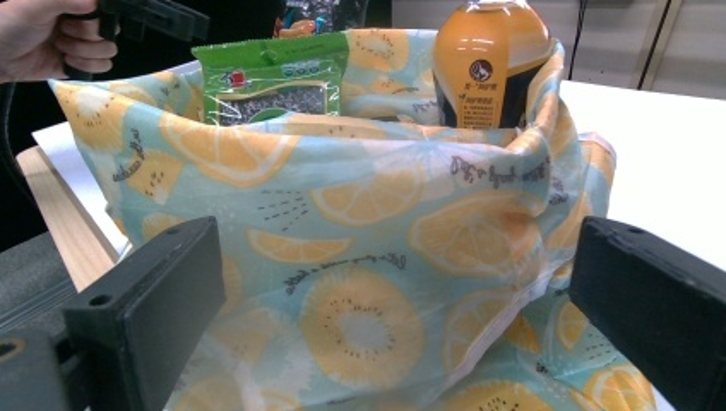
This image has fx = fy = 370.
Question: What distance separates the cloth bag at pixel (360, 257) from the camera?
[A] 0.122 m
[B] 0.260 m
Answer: A

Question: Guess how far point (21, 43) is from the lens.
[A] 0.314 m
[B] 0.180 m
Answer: A

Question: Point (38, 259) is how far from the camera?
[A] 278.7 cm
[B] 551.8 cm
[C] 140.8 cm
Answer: C

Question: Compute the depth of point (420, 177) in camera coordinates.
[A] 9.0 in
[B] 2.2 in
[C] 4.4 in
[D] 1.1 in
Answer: C

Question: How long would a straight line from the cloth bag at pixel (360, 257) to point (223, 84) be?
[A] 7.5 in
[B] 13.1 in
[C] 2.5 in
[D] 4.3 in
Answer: A

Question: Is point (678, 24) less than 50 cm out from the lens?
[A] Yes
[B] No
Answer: B

